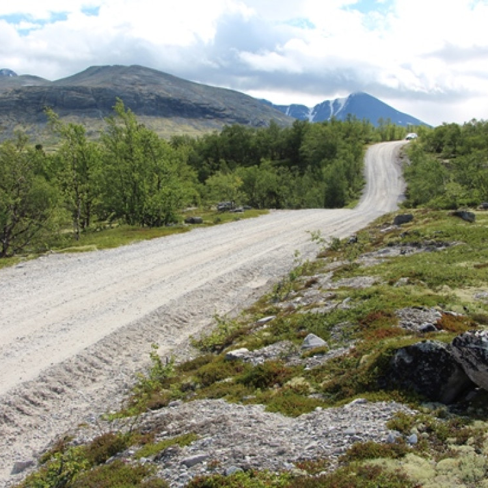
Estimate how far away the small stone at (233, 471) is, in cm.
885.2
